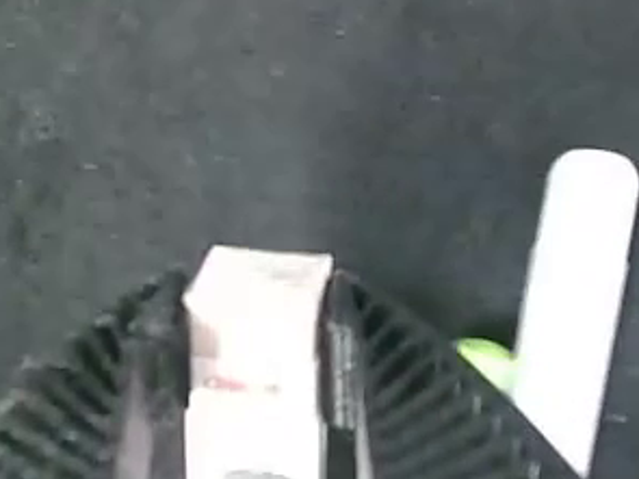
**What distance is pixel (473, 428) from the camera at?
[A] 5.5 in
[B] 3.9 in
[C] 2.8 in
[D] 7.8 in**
[B] 3.9 in

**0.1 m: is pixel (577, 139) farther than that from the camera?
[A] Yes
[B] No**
[A] Yes

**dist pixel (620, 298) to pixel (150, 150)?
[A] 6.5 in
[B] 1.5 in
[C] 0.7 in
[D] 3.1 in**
[D] 3.1 in

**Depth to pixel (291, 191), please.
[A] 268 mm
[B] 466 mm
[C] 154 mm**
[C] 154 mm

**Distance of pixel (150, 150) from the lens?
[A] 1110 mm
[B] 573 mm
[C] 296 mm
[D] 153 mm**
[D] 153 mm

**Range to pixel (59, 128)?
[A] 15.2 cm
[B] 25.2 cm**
[A] 15.2 cm

